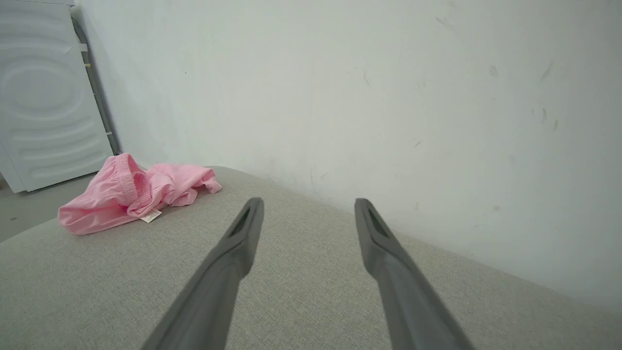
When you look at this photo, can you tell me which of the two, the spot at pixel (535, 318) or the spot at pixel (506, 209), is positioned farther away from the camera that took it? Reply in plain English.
The spot at pixel (506, 209).
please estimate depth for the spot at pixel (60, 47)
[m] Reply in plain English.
The camera is 1.058 m from the spot at pixel (60, 47).
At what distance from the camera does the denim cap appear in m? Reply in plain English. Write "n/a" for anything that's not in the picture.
n/a
